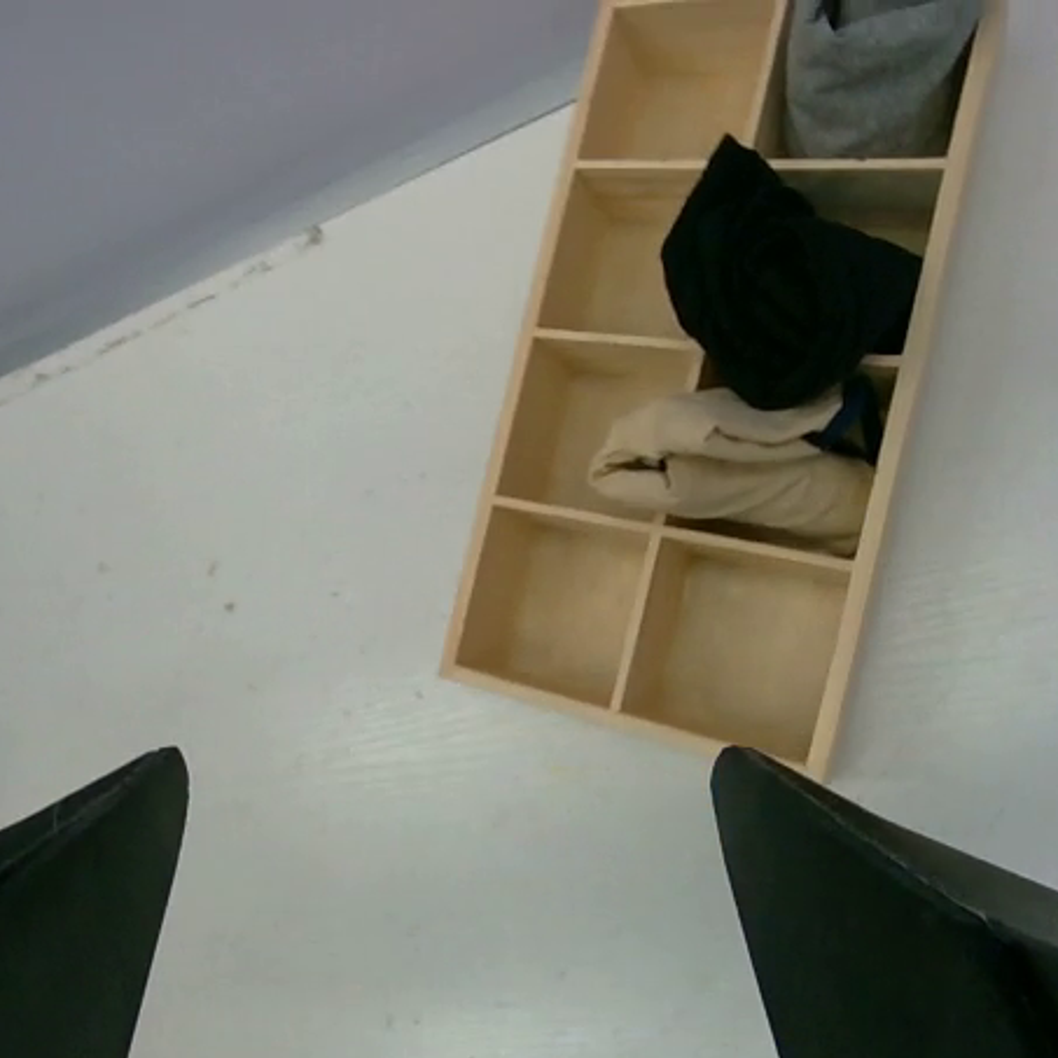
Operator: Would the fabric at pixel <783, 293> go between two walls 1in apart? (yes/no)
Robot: No
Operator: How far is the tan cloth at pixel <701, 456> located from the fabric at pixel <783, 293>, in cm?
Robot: 6.2cm
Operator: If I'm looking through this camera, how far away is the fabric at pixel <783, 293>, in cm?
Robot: 31.4cm
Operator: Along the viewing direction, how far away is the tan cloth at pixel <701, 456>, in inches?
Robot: 13.1in
